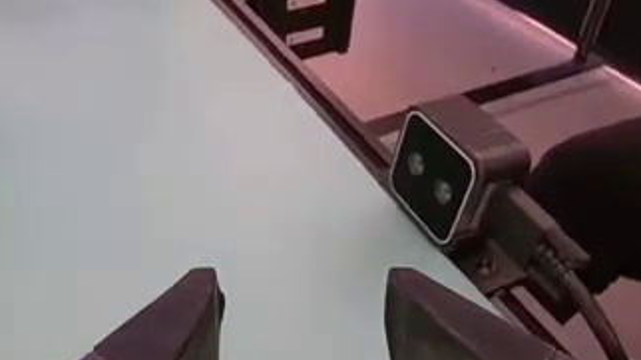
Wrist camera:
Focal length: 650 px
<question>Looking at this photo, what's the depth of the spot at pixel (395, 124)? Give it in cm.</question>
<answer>191.4 centimeters</answer>
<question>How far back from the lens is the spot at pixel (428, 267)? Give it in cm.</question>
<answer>27.5 centimeters</answer>
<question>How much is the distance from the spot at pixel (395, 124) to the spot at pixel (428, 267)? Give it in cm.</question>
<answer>165.9 centimeters</answer>
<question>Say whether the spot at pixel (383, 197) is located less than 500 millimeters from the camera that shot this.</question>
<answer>Yes</answer>
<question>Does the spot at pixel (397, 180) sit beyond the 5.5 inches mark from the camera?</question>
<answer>Yes</answer>
